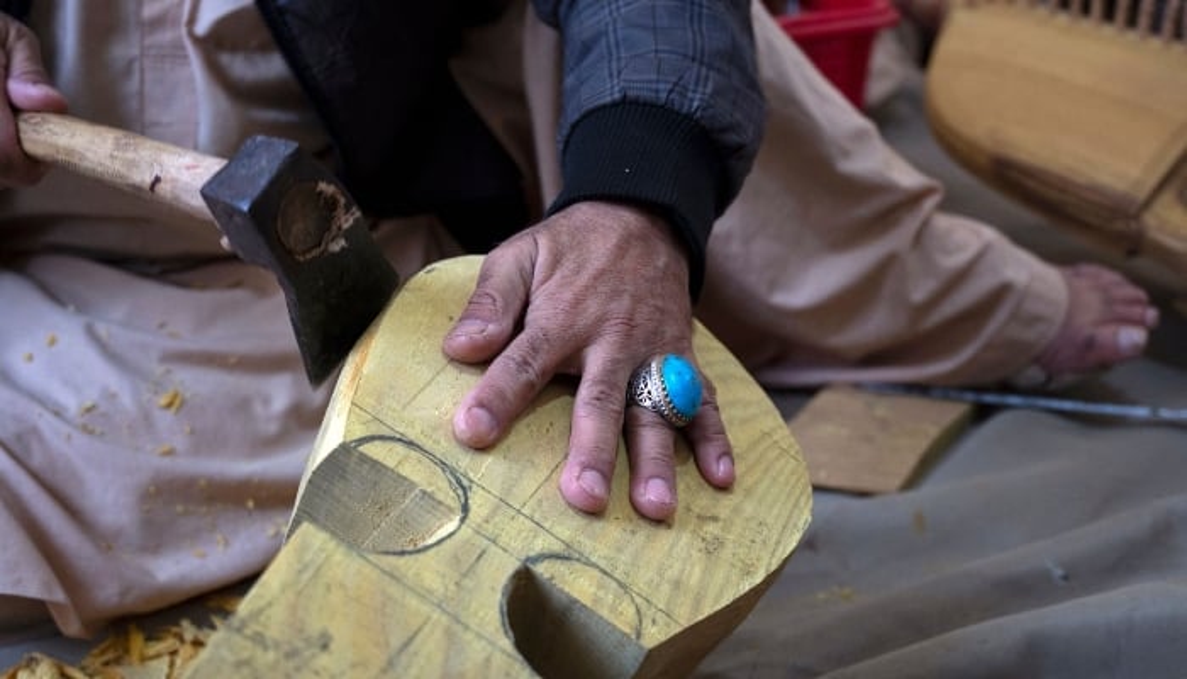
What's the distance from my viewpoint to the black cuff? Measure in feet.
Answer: about 3.6 ft
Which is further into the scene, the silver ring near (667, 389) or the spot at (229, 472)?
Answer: the spot at (229, 472)
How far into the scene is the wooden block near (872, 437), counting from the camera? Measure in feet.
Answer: about 5.0 ft
